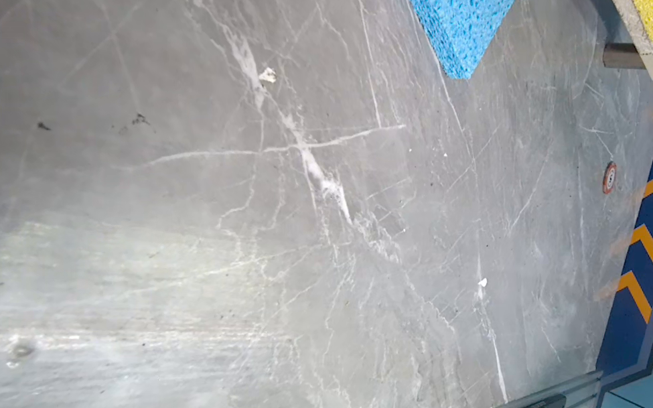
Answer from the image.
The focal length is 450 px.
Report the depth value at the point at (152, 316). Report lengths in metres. 0.199
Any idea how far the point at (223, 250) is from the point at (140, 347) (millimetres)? 46
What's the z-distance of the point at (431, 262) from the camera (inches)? 12.2
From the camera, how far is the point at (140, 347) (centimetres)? 19.9
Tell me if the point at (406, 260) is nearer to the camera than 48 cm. Yes.
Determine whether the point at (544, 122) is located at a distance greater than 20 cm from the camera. Yes.
